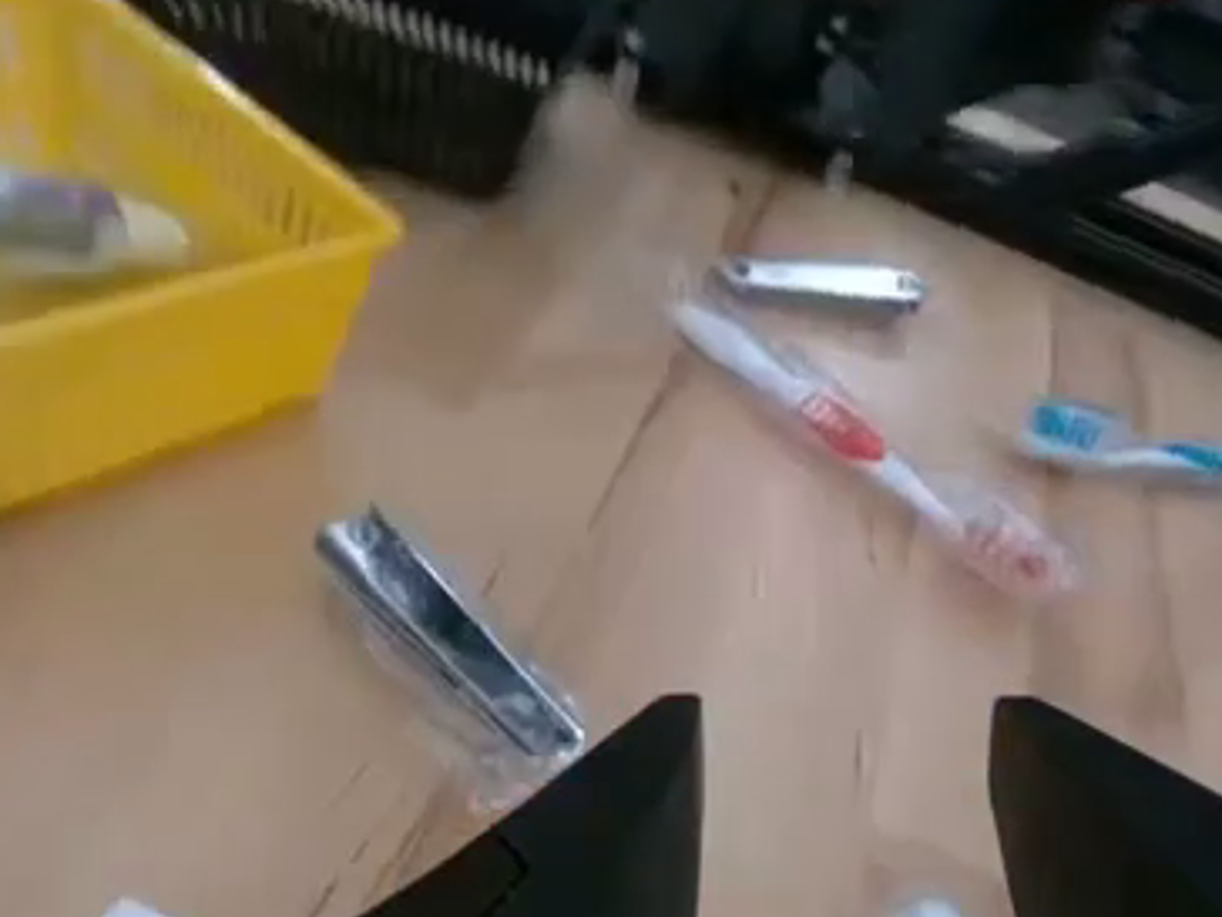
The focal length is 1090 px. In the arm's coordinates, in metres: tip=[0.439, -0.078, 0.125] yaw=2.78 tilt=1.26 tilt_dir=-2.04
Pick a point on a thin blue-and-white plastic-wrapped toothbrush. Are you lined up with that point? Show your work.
Thin blue-and-white plastic-wrapped toothbrush: pixel (1075, 438)
Where the gripper would land if lowered straight down: below the picture
Error right in the picture ≈ 0.137 m
Error up in the picture ≈ 0.255 m
Picture right, in the arm's axes = (cos(yaw), sin(yaw)) = (cos(2.78), sin(2.78)) = (-0.935, 0.354)
Picture up, in the arm's axes = (-sin(yaw), cos(yaw)) = (-0.354, -0.935)
Move = error right × picture right + error up × picture up = 0.137 × (-0.935, 0.354) + 0.255 × (-0.354, -0.935) = (-0.218, -0.190) m
Target = tip + move = (0.439, -0.078) + (-0.218, -0.190) = (0.221, -0.268) m
Distance to move = √((-0.218)² + (-0.190)²) = 0.289 m
Lined up (within 0.02 m)? 0.289 ≥ 0.02, so no
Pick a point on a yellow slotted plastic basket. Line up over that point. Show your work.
Yellow slotted plastic basket: pixel (41, 381)
Where the gripper would land if lowered straight down: below the picture
Error right in the picture ≈ -0.136 m
Error up in the picture ≈ 0.114 m
Picture right, in the arm's axes = (cos(yaw), sin(yaw)) = (cos(2.78), sin(2.78)) = (-0.935, 0.354)
Picture up, in the arm's axes = (-sin(yaw), cos(yaw)) = (-0.354, -0.935)
Move = error right × picture right + error up × picture up = -0.136 × (-0.935, 0.354) + 0.114 × (-0.354, -0.935) = (0.087, -0.155) m
Target = tip + move = (0.439, -0.078) + (0.087, -0.155) = (0.526, -0.233) m
Distance to move = √(0.087² + (-0.155)²) = 0.178 m
Lined up before moving (within 0.02 m)? 0.178 ≥ 0.02, so no
